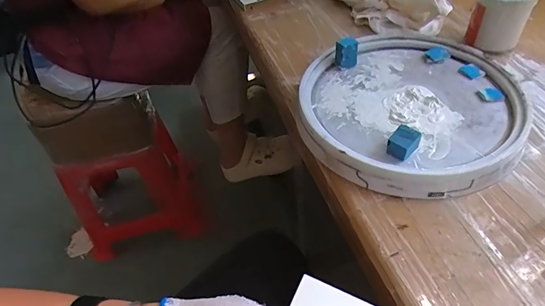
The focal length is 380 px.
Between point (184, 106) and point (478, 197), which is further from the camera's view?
point (184, 106)

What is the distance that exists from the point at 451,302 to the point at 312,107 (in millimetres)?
289

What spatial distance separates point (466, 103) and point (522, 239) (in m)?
0.193

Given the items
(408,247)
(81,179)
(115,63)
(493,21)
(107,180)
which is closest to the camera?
(408,247)

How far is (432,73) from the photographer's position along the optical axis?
561 millimetres

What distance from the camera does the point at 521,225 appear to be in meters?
0.404

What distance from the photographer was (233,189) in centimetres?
122.6

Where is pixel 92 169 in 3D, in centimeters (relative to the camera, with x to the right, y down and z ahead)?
(-49.0, 4.5, 104.4)

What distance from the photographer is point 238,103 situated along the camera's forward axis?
4.092 ft

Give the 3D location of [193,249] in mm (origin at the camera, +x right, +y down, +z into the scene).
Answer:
(-268, 330, 1299)

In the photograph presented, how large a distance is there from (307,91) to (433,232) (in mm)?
250

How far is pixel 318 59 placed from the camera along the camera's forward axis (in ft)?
1.901

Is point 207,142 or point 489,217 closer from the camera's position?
point 489,217

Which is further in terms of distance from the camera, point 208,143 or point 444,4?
point 208,143

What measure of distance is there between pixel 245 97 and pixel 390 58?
715mm

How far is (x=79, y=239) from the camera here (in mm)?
1358

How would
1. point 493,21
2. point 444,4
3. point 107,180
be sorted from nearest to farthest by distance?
1. point 493,21
2. point 444,4
3. point 107,180

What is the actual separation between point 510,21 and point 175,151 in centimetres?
119.8

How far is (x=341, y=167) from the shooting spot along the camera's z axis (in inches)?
18.05

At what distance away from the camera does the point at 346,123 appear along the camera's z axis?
500 mm

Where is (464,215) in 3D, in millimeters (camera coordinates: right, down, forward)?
(212, 69, 417)

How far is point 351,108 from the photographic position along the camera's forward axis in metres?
0.519

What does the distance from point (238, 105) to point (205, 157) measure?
0.269 metres
